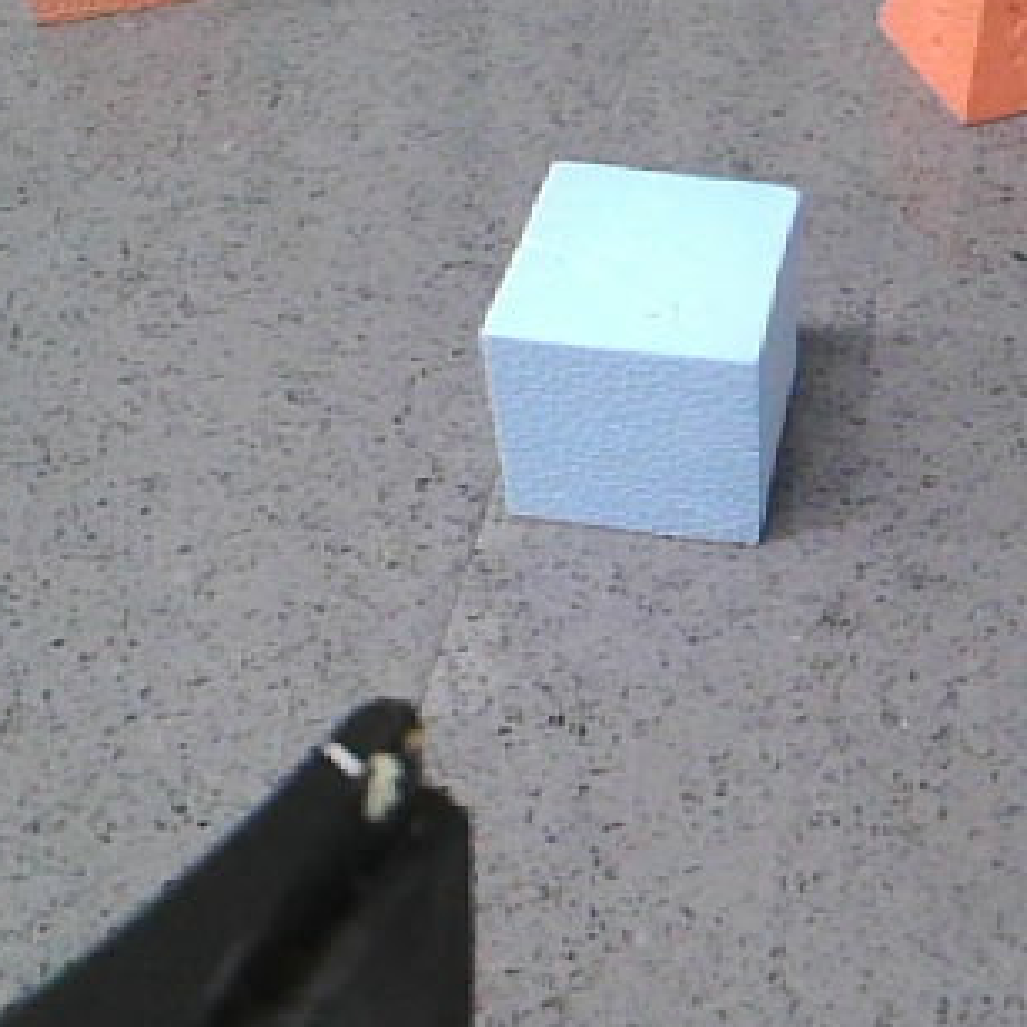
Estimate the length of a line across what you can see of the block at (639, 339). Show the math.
Real span ~ 8.1 cm
Edge pixels: (618, 526), (658, 174)
Apparent span = sqrt((658 - 618)**2 + (526 - 174)**2) = 354 px
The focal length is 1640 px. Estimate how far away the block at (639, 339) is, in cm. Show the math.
Depth = focal length * real span / apparent span = 1640 * 8.1 / 354 = 37.5 cm
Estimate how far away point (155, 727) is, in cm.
34.2
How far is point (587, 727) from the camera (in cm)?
34.2
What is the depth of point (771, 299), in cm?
35.1
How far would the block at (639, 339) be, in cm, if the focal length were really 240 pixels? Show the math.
Depth = focal length * real span / apparent span = 240 * 8.1 / 354 = 5.5 cm
